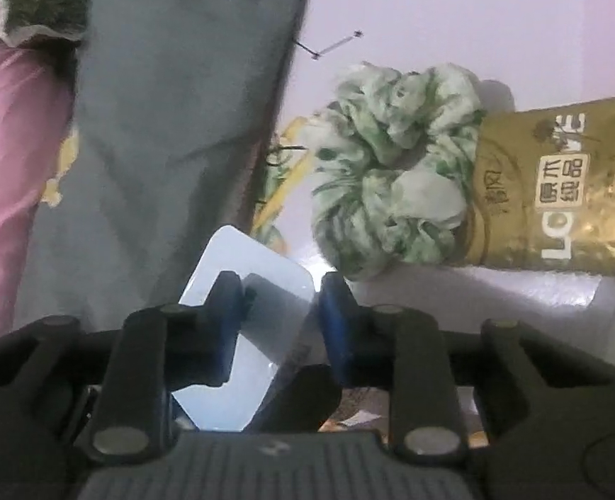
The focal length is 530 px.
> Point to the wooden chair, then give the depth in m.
This photo doesn't show any wooden chair.
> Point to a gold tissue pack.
(574, 189)
